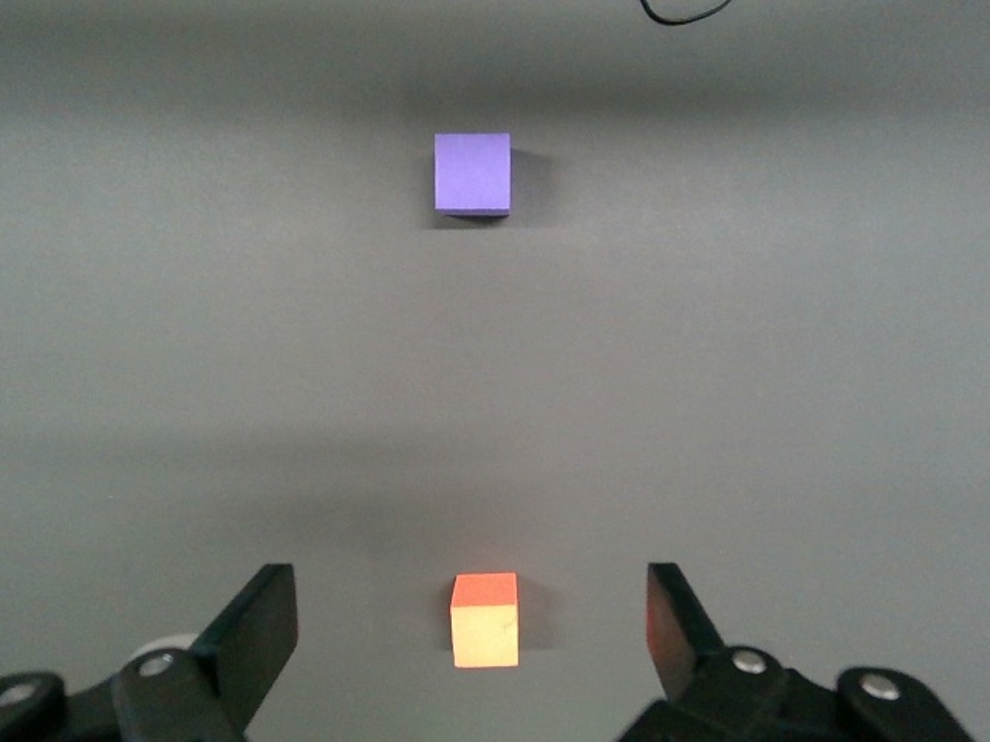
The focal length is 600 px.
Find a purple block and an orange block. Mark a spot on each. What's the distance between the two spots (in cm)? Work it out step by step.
Purple block: pixel (472, 172), depth ≈ 48.8 cm
Orange block: pixel (484, 619), depth ≈ 54.5 cm
Gap in the image plane ≈ 38.9 cm
Depth gap = 54.5 − 48.8 = 5.7 cm
Straight-line distance = √(gap in the image plane² + depth gap²) = √(38.9² + 5.7²) = 39.3 cm
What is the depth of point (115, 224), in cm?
55.6
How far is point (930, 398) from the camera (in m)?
0.565
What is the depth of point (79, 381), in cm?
58.0
